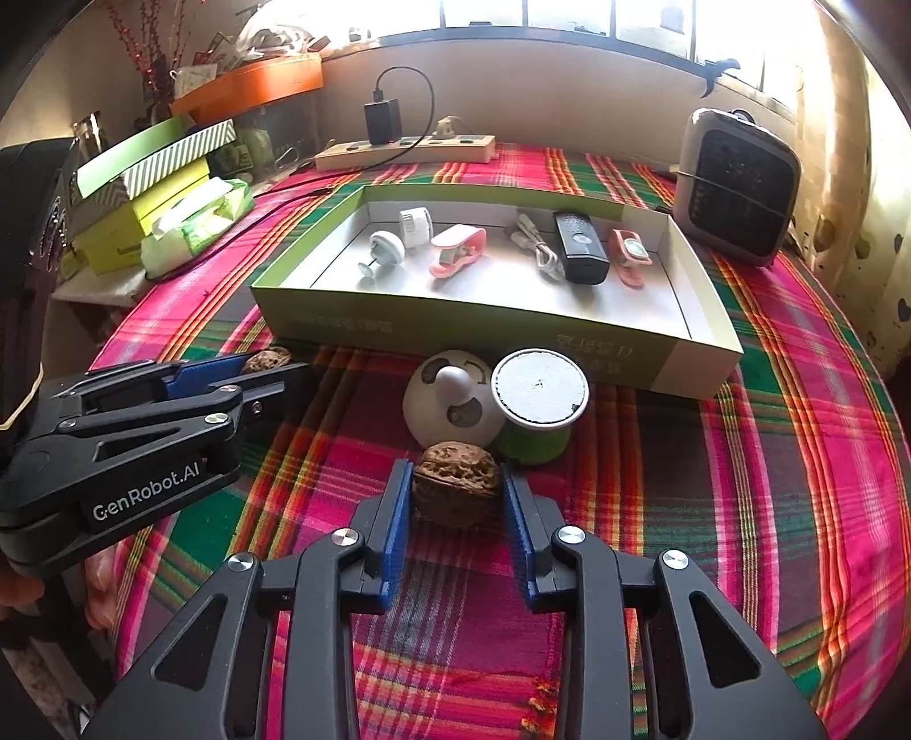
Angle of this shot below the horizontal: 49 deg
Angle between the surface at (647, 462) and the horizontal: 0 deg
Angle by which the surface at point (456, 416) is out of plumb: 69 deg
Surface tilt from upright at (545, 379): 88 deg
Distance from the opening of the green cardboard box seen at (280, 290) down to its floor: 4 centimeters
